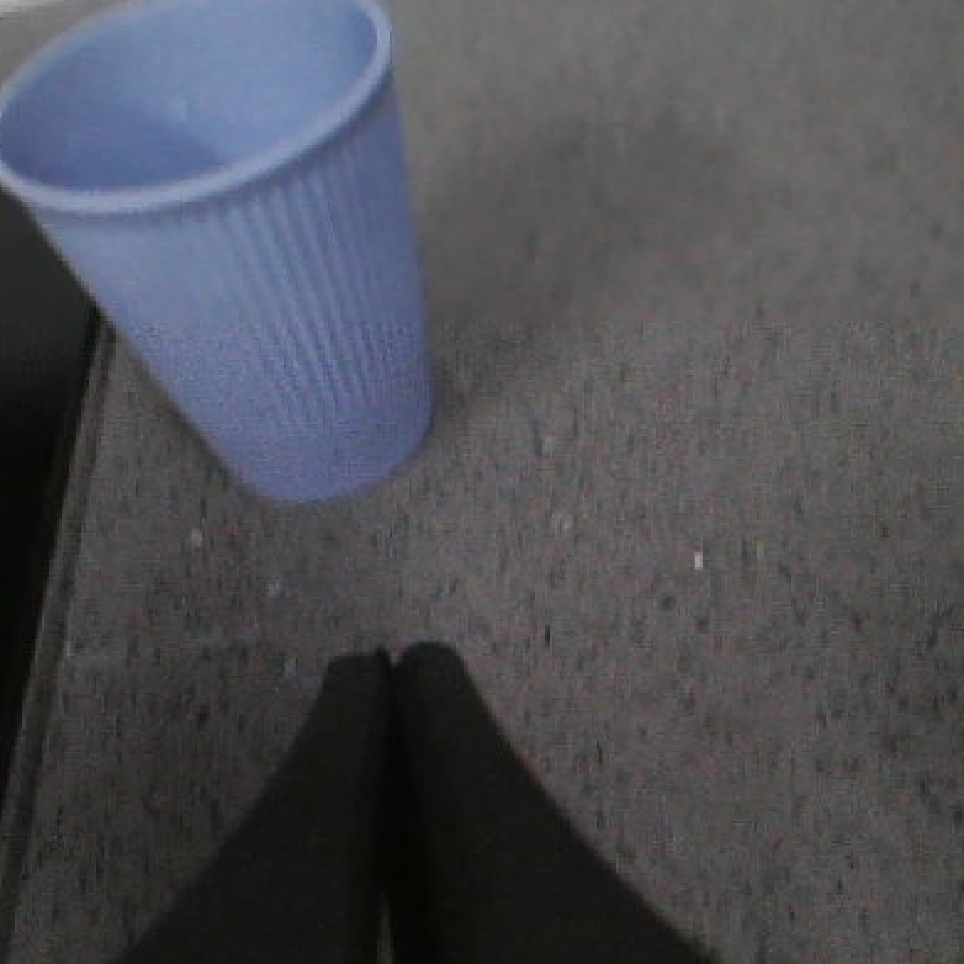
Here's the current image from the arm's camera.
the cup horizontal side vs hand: left
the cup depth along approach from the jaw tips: 4.3 inches
